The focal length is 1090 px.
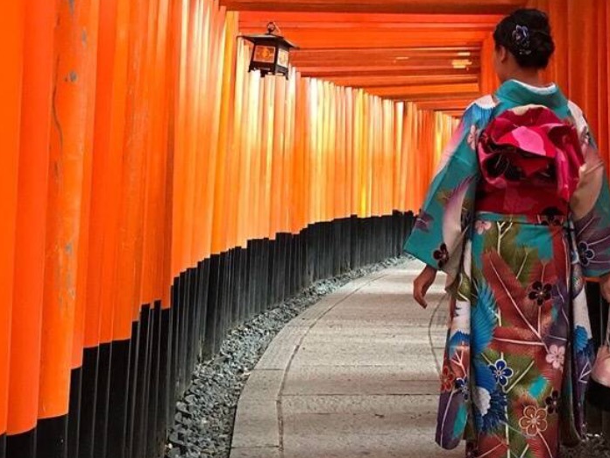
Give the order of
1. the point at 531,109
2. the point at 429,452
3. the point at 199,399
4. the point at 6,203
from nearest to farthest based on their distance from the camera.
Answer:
the point at 6,203 → the point at 531,109 → the point at 429,452 → the point at 199,399

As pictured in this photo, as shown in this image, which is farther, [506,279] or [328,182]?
[328,182]

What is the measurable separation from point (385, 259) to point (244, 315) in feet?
33.4

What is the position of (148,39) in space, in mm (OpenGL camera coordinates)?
(-592, 717, -4178)

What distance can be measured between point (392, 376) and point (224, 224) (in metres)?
2.17

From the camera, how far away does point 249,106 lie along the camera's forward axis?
10164 millimetres

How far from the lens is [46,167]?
227cm

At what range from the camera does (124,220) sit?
12.0 feet

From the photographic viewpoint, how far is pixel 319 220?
48.1 feet

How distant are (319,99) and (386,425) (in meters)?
8.73

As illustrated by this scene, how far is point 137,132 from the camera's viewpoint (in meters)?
3.82

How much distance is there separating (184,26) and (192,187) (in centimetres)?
129

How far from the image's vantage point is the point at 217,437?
578cm

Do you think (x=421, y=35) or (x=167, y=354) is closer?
(x=167, y=354)

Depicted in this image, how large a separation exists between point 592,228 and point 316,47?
7.09 meters

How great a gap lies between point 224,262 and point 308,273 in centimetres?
521

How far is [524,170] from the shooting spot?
399 cm

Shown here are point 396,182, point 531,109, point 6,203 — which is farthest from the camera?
point 396,182

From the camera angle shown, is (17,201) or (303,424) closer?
(17,201)

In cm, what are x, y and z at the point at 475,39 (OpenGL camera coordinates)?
(159, 176, -1007)

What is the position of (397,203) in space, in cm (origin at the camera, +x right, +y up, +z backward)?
(177, 48, -2074)

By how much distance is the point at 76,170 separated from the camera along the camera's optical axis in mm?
2524

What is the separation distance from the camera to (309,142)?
13.6m
